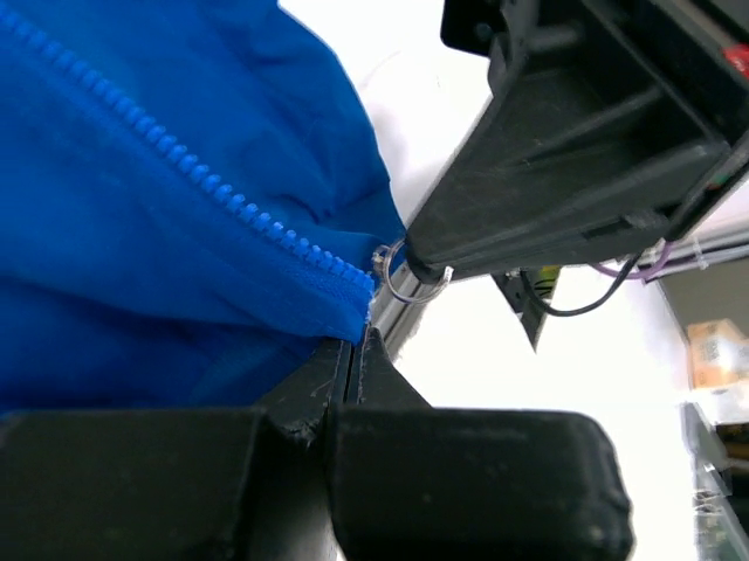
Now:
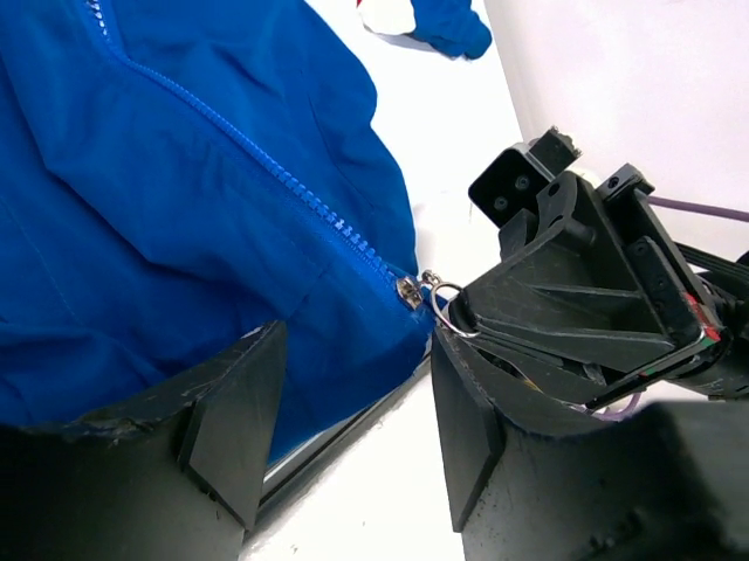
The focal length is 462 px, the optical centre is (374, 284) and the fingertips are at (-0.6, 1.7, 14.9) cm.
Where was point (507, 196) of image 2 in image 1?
[486, 20]
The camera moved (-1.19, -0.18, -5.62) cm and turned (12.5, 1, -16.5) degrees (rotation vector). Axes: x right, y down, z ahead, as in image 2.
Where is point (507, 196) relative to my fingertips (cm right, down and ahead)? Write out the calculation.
Match in image 1: (486, 20)
Lens distortion: too large to triangulate
Estimated depth ≈ 27.9 cm
Right of the camera = (x - centre x) · depth / focal length = (507 - 374) · 27.9 / 462 = 8.0 cm
Down from the camera = (y - centre y) · depth / focal length = (196 - 284) · 27.9 / 462 = -5.3 cm
From the fingertips = (right, down, depth) - fingertips = (8.0, -5.3, 27.9) - (-0.6, 1.7, 14.9) = (8.6, -7.0, 13.0) cm
Between the fingers? no
